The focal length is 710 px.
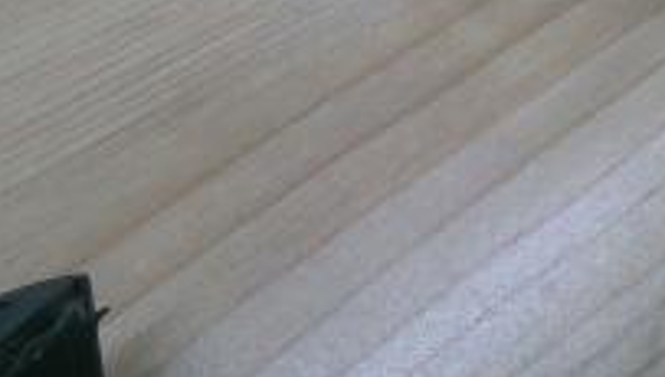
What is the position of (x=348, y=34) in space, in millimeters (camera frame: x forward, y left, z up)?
(137, -3, 29)

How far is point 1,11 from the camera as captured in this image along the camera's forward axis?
5.75 inches

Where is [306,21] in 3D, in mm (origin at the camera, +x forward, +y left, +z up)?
(140, 5, 31)

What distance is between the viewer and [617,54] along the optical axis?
0.427ft

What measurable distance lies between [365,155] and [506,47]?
35 millimetres

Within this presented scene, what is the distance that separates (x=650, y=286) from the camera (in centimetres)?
10.6

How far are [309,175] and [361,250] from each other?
0.055ft

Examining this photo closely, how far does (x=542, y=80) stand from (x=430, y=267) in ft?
0.140

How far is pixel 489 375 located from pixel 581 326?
0.053 feet

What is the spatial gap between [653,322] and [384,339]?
41 mm

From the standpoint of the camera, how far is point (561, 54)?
13.1cm

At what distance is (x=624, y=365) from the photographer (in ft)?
0.328

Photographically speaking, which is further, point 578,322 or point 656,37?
point 656,37

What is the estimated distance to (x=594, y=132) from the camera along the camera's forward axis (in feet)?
0.399

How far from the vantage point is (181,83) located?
0.438 feet

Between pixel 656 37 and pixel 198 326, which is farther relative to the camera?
pixel 656 37

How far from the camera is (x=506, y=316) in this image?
10.5cm

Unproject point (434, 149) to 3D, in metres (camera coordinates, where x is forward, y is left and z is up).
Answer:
(0.122, -0.018, 0.007)

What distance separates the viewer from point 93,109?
0.432 ft

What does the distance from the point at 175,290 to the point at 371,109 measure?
4.6 cm

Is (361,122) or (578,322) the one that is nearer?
(578,322)
